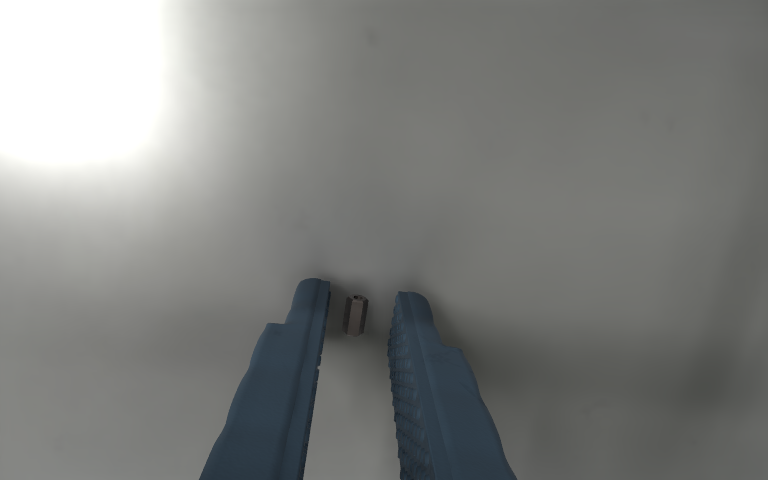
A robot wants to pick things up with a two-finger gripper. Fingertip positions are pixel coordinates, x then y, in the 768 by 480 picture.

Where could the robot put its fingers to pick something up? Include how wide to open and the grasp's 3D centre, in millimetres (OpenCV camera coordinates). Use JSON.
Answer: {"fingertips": [[312, 311], [395, 314]], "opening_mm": 31, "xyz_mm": [-11, 27, 210]}

